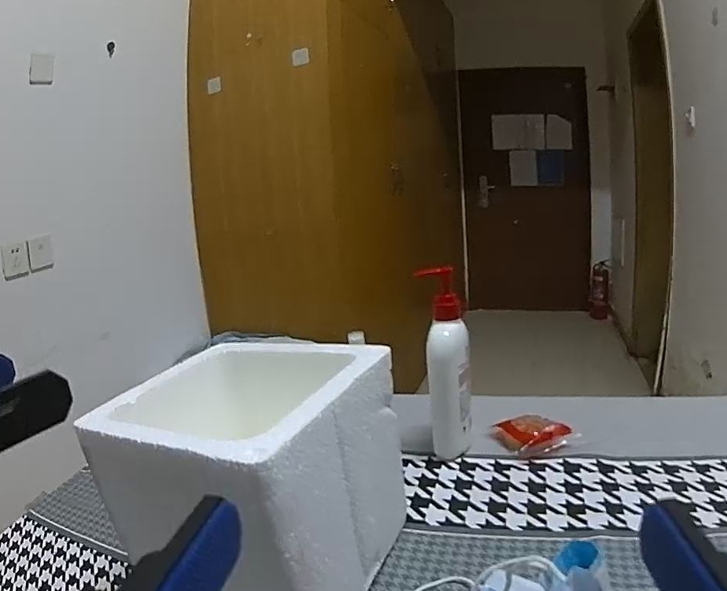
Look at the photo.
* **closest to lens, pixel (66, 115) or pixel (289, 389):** pixel (289, 389)
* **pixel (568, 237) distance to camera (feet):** 12.0
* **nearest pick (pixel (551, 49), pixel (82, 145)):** pixel (82, 145)
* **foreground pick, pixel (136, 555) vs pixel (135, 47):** pixel (136, 555)
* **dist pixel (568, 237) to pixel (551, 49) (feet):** 5.3
